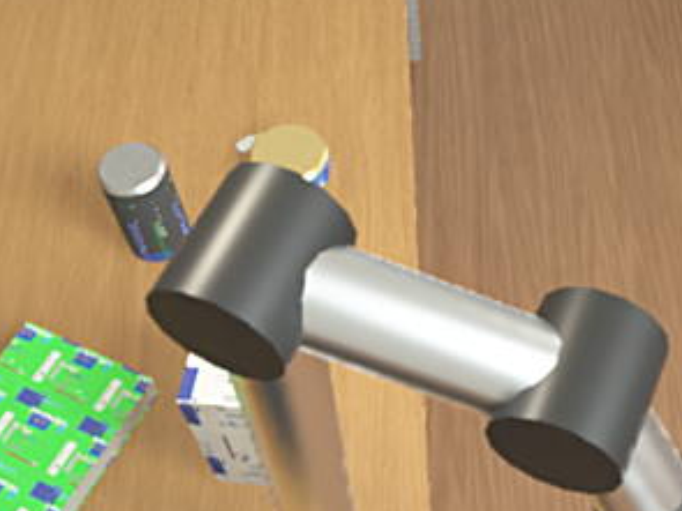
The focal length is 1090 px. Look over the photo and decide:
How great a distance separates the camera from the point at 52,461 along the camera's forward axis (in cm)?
101.3

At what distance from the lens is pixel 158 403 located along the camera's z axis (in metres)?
1.063

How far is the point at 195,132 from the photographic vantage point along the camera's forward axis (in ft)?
4.107

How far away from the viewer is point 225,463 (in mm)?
971

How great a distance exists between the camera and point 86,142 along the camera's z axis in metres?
1.260

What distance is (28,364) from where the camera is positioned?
1.074m

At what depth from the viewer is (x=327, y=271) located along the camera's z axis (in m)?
0.416

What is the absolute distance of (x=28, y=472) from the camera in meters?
1.010

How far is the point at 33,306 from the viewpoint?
1.142m
